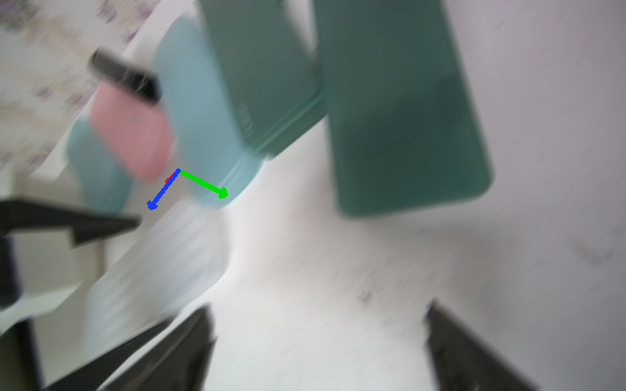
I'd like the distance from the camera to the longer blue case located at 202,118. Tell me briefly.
Around 7.9 in.
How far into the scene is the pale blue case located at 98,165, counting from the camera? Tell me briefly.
It's roughly 11.7 in from the lens.
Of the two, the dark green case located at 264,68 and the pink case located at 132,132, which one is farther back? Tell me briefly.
The pink case, I'd say.
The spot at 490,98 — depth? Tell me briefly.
It's 4.4 in away.
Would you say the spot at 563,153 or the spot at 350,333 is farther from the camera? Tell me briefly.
The spot at 350,333, by depth.
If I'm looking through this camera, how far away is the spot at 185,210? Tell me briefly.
The depth is 7.9 in.
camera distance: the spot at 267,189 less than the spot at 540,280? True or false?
false
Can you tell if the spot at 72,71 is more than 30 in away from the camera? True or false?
false
